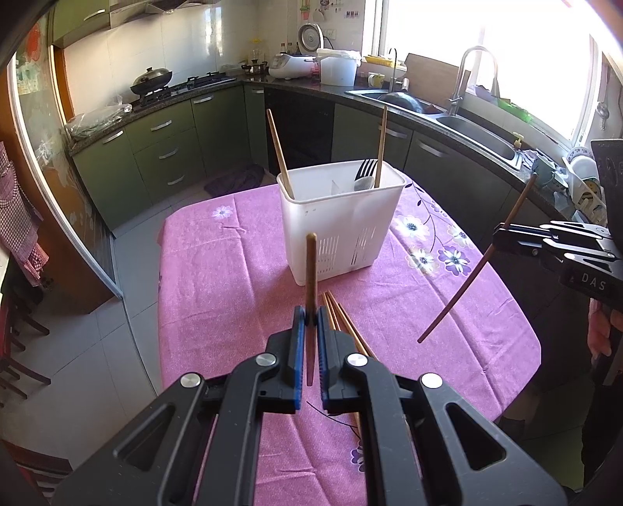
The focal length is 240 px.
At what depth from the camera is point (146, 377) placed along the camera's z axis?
2.695 ft

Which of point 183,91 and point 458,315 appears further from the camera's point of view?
point 183,91

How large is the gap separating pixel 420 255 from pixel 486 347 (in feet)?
0.659

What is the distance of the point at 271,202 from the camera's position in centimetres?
47.6

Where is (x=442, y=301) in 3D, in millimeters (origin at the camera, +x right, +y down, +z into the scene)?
(211, 73, 331)

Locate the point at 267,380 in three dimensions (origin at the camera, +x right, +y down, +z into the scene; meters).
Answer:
(-0.014, 0.043, 0.073)

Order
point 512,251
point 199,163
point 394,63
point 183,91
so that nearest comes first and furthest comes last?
point 512,251, point 394,63, point 183,91, point 199,163

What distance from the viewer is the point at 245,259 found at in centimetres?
37.8

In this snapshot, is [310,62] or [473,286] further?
[310,62]

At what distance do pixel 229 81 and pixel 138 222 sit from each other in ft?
4.009

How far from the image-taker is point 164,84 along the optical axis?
111.1cm

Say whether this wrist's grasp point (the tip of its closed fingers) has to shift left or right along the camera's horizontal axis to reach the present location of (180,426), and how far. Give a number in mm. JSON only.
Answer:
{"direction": "left", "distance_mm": 34}

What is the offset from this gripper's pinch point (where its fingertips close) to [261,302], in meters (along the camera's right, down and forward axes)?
(-0.067, 0.032, 0.198)

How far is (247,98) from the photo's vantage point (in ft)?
4.559

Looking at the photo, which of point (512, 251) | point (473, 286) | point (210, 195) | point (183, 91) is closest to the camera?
point (512, 251)

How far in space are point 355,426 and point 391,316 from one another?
160mm

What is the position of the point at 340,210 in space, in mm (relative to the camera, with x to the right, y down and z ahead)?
(33, -47, 249)

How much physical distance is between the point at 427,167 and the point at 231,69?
182.0cm

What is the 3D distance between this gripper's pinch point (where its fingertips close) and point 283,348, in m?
0.042

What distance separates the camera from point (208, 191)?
1.694 metres

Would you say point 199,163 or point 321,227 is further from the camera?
point 199,163

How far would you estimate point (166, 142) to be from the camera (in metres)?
1.256

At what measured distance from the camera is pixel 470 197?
26.61 inches

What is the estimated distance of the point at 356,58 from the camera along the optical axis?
93.8 cm

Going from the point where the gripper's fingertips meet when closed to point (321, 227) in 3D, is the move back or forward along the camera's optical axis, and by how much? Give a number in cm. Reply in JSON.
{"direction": "forward", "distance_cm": 13.0}

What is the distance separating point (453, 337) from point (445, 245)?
0.190 metres

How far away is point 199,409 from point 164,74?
1852 millimetres
